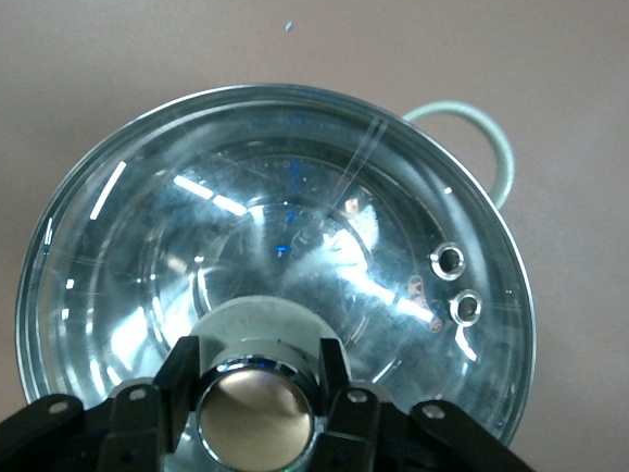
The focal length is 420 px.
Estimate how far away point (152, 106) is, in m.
0.333
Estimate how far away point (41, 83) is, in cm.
33.4
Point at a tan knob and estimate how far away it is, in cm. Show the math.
Position in the image: (254, 423)
Edge pixels: (198, 419), (312, 419)
Apparent size = 312 − 198 = 114 px
Physical size ≈ 3.9 cm
Depth = focal length × physical size ÷ apparent size = 420 × 3.9 ÷ 114 = 14.4 cm
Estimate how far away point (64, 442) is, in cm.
10.2
